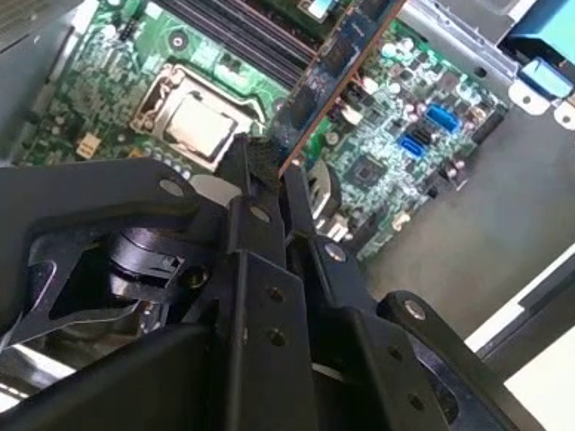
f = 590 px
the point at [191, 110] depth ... 36.5 centimetres
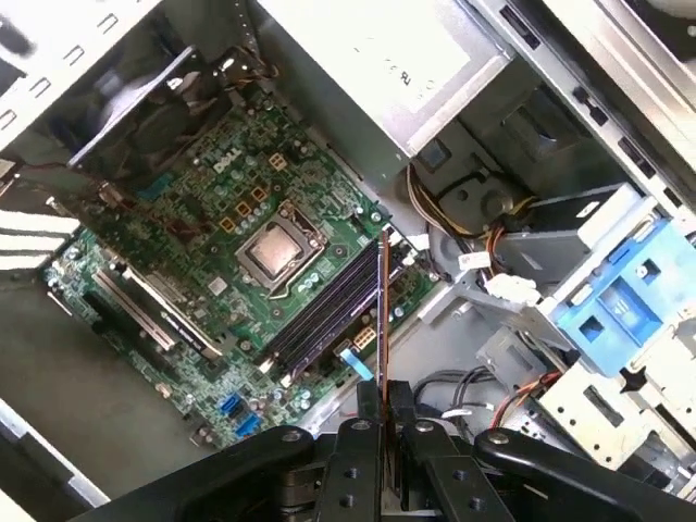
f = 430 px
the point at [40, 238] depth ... 32.6 centimetres
